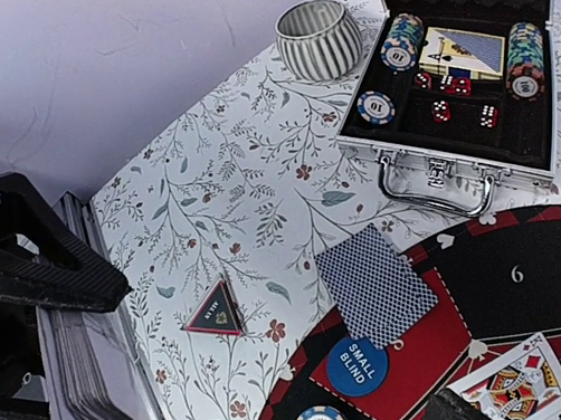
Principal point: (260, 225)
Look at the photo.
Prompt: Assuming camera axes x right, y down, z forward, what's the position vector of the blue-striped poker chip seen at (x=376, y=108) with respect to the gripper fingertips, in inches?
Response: 4.5, -6.6, 10.5

